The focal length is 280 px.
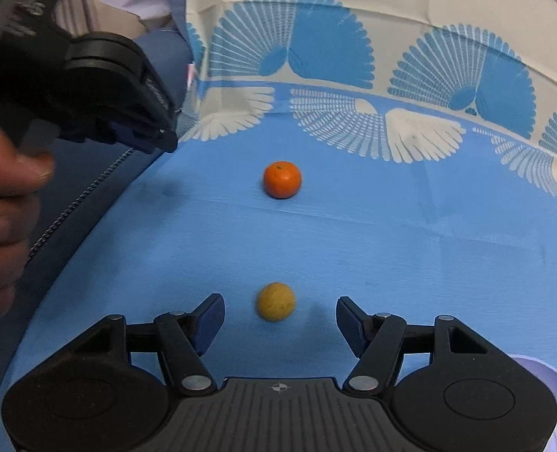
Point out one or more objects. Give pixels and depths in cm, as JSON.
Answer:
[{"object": "orange mandarin", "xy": [282, 180], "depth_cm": 27.1}, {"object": "light blue cloth", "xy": [416, 246], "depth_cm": 23.1}, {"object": "small yellow fruit", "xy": [276, 301], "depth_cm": 18.7}]

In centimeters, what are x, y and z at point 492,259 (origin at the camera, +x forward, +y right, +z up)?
(21.0, 20.1, -3.0)

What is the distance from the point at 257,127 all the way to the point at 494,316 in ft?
1.236

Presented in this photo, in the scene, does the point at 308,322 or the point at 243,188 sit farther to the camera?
the point at 243,188

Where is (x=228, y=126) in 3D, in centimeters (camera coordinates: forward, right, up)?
(41.6, -7.6, 15.4)

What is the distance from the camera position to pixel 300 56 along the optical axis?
1.264 ft

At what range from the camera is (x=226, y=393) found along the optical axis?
5.3 cm

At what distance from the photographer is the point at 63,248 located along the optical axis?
23.4 centimetres

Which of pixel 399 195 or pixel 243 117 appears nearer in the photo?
pixel 399 195

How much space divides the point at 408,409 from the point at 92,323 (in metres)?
0.237

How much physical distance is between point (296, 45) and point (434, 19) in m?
0.223

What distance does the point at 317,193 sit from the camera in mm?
288

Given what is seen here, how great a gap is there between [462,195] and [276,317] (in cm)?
24.3

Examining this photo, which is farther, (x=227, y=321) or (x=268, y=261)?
(x=268, y=261)

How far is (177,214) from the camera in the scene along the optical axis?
279mm

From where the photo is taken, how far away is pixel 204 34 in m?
0.389

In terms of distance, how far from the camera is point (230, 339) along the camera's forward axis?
0.186 metres

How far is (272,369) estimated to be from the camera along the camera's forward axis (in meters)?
0.169
